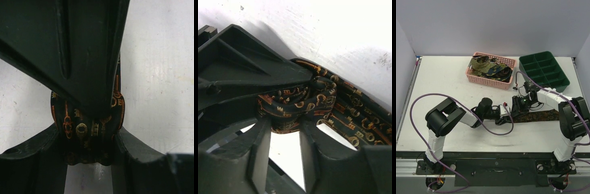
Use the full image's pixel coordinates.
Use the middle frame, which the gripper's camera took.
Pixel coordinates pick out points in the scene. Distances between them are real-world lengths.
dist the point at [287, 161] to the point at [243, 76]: 19.0 cm
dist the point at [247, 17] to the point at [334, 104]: 11.9 cm
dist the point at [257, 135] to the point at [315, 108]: 5.8 cm
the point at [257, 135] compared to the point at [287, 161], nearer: the point at [257, 135]
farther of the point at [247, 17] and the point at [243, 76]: the point at [247, 17]
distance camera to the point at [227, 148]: 7.6 cm
